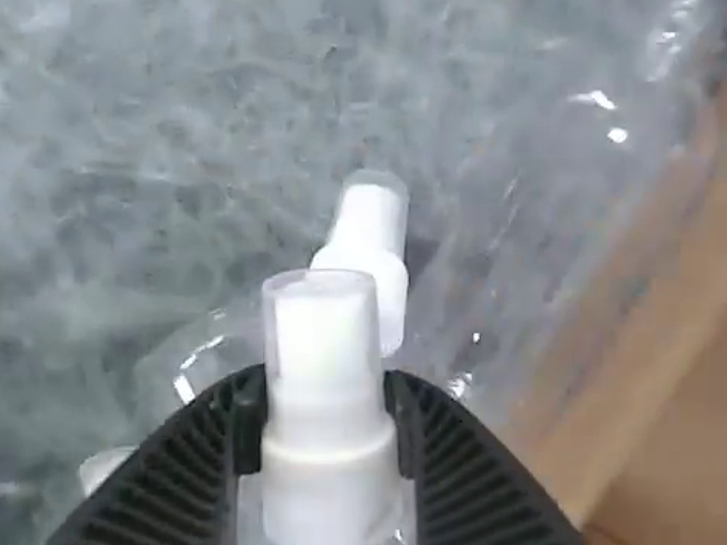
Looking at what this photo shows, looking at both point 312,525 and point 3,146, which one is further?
point 3,146

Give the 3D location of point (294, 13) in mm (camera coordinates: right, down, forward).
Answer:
(-18, -66, 178)

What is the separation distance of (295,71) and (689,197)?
0.361ft

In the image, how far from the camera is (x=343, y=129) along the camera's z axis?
18.2 cm

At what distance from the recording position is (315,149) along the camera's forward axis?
7.17 inches

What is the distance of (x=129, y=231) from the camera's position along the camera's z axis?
0.185 metres

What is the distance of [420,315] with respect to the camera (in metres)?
0.189

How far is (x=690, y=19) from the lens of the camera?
7.14 inches

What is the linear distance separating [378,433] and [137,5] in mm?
127

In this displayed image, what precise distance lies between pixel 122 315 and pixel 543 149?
121 millimetres

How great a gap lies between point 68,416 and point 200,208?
6.9 cm

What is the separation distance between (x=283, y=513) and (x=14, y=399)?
11.0 centimetres

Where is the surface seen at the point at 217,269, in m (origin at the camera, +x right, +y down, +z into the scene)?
(-0.039, -0.001, 0.186)

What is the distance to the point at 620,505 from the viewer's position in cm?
20.0

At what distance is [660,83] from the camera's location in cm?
18.3

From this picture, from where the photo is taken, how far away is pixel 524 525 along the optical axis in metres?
0.091

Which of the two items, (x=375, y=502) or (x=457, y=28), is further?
(x=457, y=28)

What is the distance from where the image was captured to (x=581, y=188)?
0.186 metres

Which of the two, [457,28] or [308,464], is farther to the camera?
[457,28]

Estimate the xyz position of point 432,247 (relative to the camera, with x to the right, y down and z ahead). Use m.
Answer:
(0.019, -0.007, 0.186)

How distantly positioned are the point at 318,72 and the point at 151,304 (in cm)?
7.6
